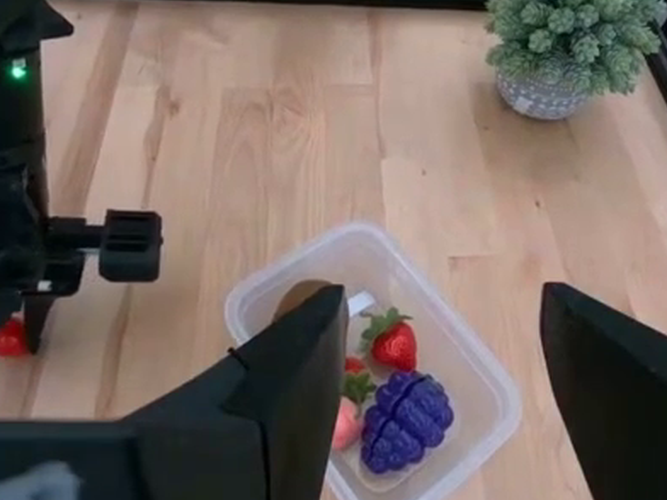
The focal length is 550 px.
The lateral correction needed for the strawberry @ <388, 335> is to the left.
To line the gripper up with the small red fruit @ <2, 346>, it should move 0.256 m left and 0.145 m down.
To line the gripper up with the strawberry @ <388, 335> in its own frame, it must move 0.149 m down.
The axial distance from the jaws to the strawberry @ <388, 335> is 0.218 m.
